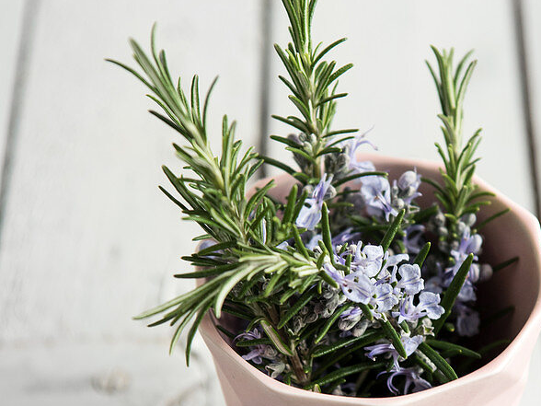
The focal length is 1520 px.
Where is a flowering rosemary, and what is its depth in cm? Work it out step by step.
Location: (327, 230)
Opposite edges: (154, 29), (436, 382)
Span in pixels = √((436 - 154)² + (382 - 29)²) = 452 px
Actual span ≈ 10.8 cm
Depth = focal length · actual span / span in pixels = 1520 · 10.8 / 452 = 36.3 cm
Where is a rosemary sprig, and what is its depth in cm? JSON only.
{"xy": [308, 81], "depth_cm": 35.6}
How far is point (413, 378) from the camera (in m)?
0.370
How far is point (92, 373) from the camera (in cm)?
48.6
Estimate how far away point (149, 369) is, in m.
0.488
